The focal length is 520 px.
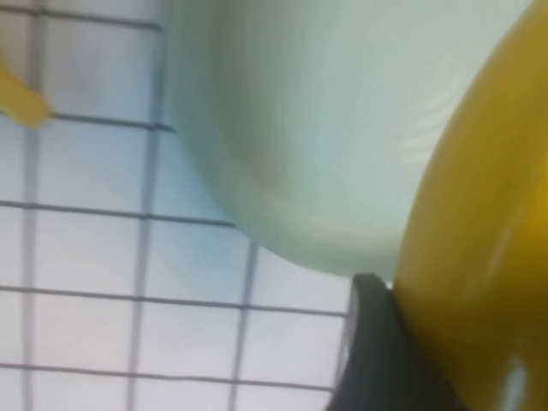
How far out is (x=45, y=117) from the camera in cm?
21.9

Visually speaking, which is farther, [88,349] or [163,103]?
[88,349]

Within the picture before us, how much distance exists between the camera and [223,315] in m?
0.248

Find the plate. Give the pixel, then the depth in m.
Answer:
(325,112), 0.222 m

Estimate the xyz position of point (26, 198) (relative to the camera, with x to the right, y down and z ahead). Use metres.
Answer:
(-0.108, -0.008, 0.229)

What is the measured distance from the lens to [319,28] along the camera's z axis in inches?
8.39

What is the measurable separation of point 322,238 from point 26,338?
0.483 ft

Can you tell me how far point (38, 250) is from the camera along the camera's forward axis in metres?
0.236

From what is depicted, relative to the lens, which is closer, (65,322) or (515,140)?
(515,140)

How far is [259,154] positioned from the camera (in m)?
0.225

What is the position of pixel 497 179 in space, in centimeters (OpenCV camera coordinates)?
(3.6, -0.6, 8.3)

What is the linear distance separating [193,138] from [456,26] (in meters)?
0.117

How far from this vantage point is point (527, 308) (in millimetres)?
82

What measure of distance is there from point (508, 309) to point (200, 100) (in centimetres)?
16.1

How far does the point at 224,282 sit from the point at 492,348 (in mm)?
171

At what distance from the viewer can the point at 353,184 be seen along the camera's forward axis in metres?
0.231

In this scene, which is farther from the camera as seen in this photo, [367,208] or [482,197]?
[367,208]

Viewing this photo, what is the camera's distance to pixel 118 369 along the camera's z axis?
0.838 ft
